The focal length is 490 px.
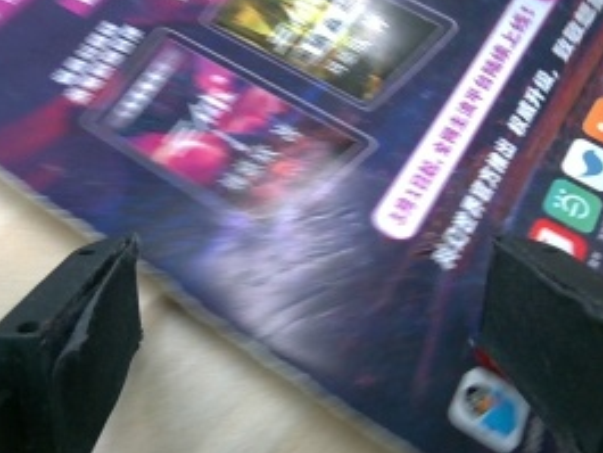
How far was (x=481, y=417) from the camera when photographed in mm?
101

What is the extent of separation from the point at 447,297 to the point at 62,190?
0.094 m

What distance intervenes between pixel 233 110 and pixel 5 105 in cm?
6.1

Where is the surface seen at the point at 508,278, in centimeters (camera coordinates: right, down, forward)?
(3.6, 0.9, 8.8)

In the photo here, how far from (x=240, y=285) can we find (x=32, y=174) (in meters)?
0.060

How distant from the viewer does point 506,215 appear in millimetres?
128

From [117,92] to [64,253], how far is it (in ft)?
0.156

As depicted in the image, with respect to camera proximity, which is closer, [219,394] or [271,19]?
[219,394]

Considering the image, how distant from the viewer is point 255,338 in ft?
0.341

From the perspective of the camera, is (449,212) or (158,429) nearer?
(158,429)

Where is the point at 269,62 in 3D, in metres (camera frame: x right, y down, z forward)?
(-0.010, -0.048, 0.144)

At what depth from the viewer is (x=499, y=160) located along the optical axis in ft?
0.448

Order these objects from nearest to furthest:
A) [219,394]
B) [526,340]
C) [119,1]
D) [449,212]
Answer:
[526,340]
[219,394]
[449,212]
[119,1]

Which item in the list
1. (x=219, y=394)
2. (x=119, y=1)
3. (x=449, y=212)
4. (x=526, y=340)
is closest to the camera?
(x=526, y=340)

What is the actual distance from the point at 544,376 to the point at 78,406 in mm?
71

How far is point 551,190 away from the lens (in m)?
0.134

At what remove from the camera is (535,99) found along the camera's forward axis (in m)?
0.149

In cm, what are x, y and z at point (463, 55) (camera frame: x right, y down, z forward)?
(4.9, -5.2, 15.4)

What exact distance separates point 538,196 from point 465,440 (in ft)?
0.217

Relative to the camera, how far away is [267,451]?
99 mm

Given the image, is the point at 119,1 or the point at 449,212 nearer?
the point at 449,212

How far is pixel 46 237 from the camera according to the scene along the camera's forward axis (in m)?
0.116

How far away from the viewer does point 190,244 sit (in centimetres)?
11.2
